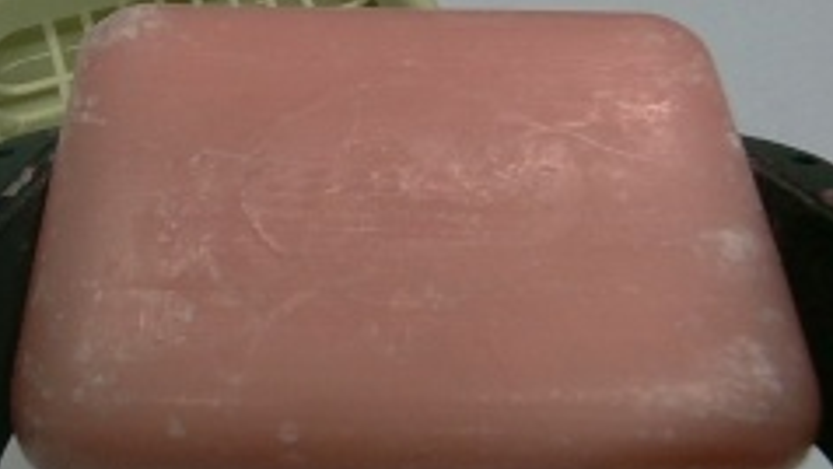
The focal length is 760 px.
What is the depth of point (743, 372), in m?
0.065
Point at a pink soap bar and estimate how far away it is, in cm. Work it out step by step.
Location: (407, 271)
Edges: (41, 245), (776, 252)
Apparent span = sqrt((776 - 41)^2 + (252 - 245)^2) = 735 px
True span: about 6.9 cm
Distance from the camera = focal length * true span / apparent span = 760 * 6.9 / 735 = 7.1 cm
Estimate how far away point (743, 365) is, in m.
0.065
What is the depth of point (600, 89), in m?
0.076
